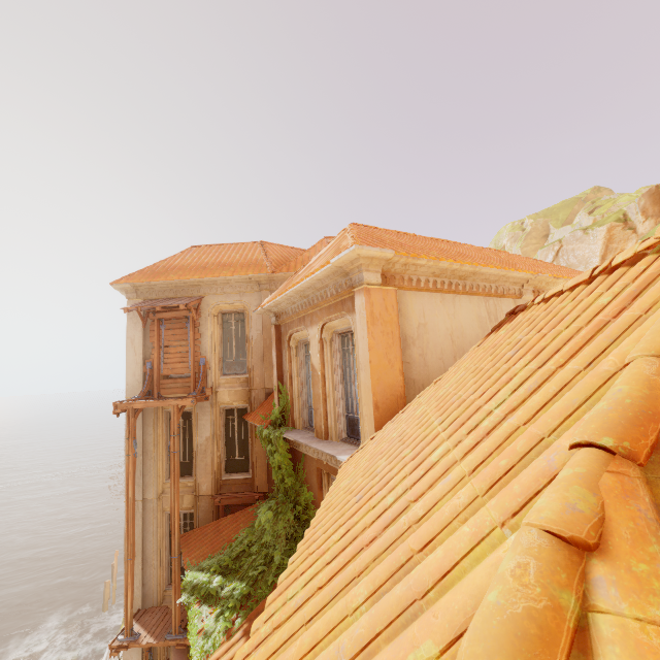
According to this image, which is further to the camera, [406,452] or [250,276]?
[250,276]

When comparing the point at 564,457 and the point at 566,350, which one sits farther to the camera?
the point at 566,350

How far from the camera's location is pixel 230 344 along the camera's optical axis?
1357cm

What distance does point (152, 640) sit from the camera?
10477mm

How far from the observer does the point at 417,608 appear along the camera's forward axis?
1124mm

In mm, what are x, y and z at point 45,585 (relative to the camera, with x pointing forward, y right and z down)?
(40344, -34733, 31203)

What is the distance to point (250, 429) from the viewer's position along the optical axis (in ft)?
42.2

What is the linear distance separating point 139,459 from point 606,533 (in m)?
14.9

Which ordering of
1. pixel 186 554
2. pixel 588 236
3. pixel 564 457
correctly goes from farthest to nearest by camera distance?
1. pixel 588 236
2. pixel 186 554
3. pixel 564 457

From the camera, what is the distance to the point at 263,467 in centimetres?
1254

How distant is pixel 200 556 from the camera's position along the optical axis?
397 inches

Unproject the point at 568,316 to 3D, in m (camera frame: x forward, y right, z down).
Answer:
(2.39, 1.73, -0.10)

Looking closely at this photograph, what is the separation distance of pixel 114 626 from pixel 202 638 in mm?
39091

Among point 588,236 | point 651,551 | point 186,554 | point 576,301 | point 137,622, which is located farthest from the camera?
point 588,236

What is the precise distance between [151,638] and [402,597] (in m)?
14.3

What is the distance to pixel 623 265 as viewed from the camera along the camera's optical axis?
2.35 meters

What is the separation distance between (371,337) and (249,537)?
7349mm

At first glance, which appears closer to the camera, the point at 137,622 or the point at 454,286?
the point at 454,286

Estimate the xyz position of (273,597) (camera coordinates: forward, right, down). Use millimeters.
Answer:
(2539, -432, 2059)

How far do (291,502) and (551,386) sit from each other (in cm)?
962

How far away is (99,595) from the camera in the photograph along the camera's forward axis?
1486 inches

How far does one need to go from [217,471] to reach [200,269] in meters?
8.02

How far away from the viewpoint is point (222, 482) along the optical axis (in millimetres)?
12773
